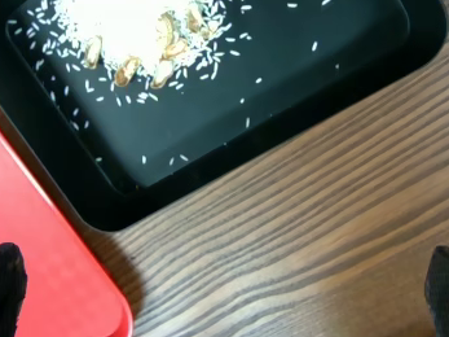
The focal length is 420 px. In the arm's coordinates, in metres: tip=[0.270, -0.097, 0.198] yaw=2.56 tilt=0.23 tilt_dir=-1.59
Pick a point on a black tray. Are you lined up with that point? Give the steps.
Black tray: pixel (377, 30)
Going straight down, the gripper lands at: (263, 93)
Gap right in the picture ≈ 0.073 m
Gap up in the picture ≈ 0.044 m
Picture right, in the arm's axes = (cos(yaw), sin(yaw)) = (cos(2.56), sin(2.56)) = (-0.836, 0.549)
Picture up, in the arm's axes = (-sin(yaw), cos(yaw)) = (-0.549, -0.836)
Move = gap right * picture right + gap up * picture up = 0.073 * (-0.836, 0.549) + 0.044 * (-0.549, -0.836) = (-0.085, 0.003) m
Target = tip + move = (0.270, -0.097) + (-0.085, 0.003) = (0.185, -0.094) m
Length of the move = sqrt((-0.085)^2 + 0.003^2) = 0.085 m
Lined up (within 0.02 m)? 0.085 >= 0.02, so no
